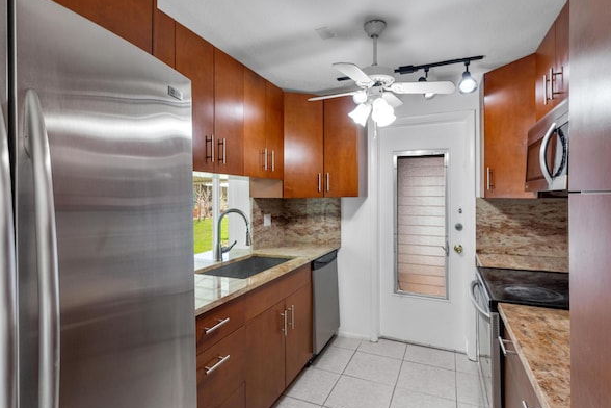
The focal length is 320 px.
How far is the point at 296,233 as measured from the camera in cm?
338

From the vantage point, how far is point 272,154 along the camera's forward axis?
2.64 meters

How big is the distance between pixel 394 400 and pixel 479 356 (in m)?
0.67

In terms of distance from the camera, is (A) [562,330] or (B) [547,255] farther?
(B) [547,255]

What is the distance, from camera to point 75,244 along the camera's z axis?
26.1 inches

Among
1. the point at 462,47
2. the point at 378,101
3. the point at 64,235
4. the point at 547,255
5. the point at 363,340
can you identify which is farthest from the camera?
the point at 363,340

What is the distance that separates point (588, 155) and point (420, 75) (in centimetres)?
227

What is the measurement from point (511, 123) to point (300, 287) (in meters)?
1.95

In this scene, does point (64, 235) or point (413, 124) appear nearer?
point (64, 235)

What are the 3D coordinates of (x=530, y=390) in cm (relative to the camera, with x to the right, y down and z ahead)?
(74, 61, 102)

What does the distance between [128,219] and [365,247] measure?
254 cm

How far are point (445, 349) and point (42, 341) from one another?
124 inches

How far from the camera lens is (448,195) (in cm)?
286

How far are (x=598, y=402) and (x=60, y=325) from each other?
96 cm

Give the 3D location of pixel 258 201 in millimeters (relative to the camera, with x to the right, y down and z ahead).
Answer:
(-456, -26, 3076)

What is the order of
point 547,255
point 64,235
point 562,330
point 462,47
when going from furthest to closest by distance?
1. point 547,255
2. point 462,47
3. point 562,330
4. point 64,235

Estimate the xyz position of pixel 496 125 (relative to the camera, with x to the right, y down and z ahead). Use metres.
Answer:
(1.40, -0.58, 2.28)

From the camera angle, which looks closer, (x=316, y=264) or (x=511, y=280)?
(x=511, y=280)

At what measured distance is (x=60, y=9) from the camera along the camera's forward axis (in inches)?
25.5

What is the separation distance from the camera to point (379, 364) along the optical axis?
2.68m

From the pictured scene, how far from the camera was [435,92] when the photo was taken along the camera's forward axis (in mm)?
1789

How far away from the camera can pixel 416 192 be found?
2994 millimetres

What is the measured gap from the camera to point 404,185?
3035 mm
